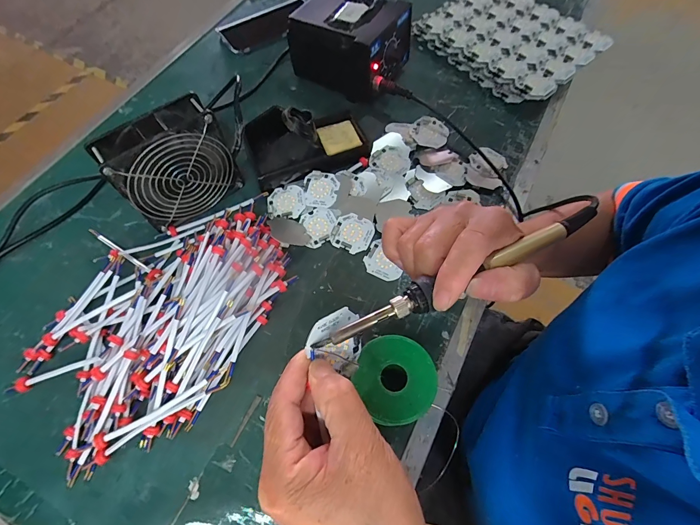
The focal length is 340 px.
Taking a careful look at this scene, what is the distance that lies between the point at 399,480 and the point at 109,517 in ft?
0.95

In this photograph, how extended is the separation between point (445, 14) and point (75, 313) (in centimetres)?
66.9

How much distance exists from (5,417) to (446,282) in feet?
1.41

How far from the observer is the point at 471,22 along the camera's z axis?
0.55 meters

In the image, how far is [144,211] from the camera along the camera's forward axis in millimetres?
372

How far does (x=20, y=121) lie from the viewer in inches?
60.56

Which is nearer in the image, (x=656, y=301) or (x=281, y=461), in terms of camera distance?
(x=281, y=461)

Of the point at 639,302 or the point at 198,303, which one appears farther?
the point at 198,303

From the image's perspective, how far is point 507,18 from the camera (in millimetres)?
554

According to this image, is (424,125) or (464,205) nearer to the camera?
(464,205)

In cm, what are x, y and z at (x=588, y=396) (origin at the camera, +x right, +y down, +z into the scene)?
(15.5, 8.7, 22.4)

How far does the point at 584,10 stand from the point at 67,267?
3.018 ft

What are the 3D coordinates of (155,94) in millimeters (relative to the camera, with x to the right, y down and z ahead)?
(-300, -260, 531)

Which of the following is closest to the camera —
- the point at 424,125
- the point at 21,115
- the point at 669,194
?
the point at 669,194

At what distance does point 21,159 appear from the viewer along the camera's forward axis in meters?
1.47

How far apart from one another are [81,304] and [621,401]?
484 millimetres

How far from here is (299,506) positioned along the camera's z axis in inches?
6.31

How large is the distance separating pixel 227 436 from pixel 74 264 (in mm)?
274

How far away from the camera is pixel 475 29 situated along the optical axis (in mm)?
542

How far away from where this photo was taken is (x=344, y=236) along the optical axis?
411 millimetres

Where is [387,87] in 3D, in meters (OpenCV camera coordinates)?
(0.052, -0.242, 0.476)

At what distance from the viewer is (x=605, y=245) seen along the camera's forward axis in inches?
13.97

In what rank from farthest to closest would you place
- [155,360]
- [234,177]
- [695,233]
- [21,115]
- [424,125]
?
[21,115]
[424,125]
[234,177]
[155,360]
[695,233]
